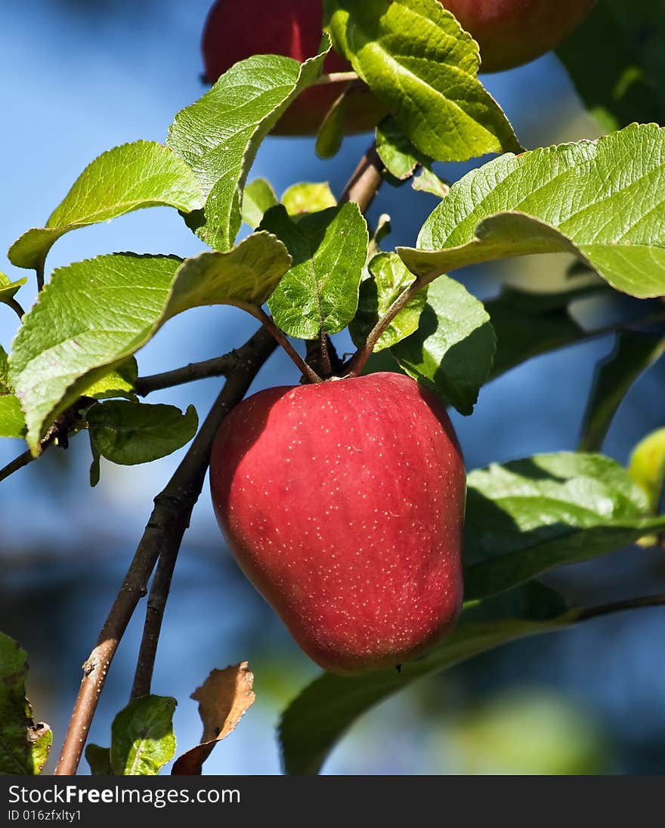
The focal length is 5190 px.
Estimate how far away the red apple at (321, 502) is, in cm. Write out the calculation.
Edge pixels: (336, 379), (336, 670)
True size ~ 7.9 cm
Apparent size = 670 - 379 = 291 px
Distance = focal length * true size / apparent size = 5190 * 7.9 / 291 = 140.9 cm
